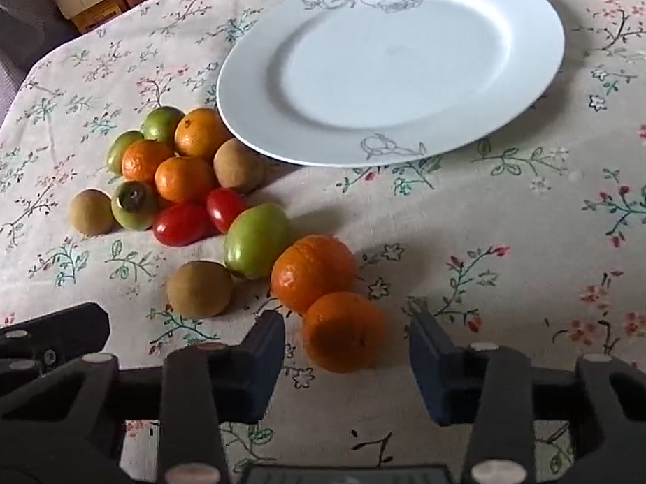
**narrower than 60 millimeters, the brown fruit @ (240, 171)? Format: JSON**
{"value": true}

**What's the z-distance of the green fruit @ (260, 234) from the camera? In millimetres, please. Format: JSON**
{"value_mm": 222}

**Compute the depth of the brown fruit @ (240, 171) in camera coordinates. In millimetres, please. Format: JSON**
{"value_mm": 260}

